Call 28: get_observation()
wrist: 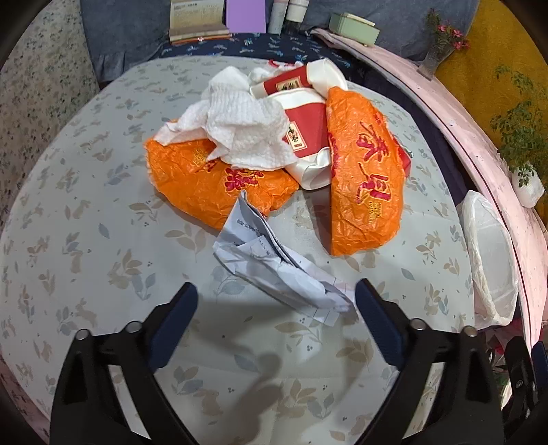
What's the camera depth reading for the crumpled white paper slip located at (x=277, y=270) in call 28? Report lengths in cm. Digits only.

10.7

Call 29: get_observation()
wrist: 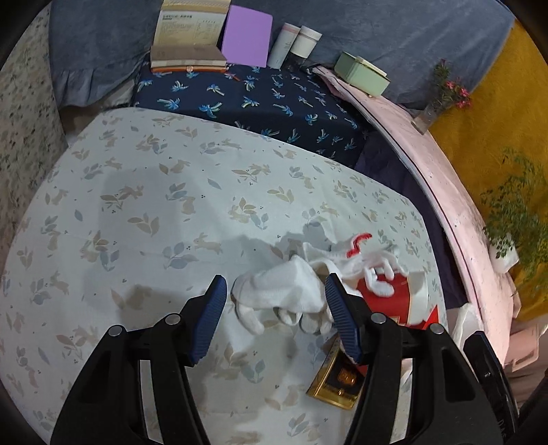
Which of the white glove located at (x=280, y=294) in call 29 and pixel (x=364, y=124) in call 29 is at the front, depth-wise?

white glove located at (x=280, y=294) in call 29

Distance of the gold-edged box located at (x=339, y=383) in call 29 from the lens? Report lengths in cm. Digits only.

14.9

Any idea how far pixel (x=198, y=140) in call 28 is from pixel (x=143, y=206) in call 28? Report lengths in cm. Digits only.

7.6

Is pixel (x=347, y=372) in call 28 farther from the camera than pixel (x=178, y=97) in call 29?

no

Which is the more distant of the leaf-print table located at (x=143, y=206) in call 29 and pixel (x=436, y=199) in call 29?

pixel (x=436, y=199) in call 29

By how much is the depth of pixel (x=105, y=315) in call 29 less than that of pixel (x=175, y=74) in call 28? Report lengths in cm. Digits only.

16.8

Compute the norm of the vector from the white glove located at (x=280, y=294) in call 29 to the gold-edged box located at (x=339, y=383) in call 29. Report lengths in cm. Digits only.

11.4

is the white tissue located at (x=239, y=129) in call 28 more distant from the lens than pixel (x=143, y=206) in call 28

no

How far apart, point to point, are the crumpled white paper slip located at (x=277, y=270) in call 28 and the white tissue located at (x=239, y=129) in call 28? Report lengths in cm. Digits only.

9.8

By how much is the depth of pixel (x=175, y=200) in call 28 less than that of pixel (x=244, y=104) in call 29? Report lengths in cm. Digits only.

25.0

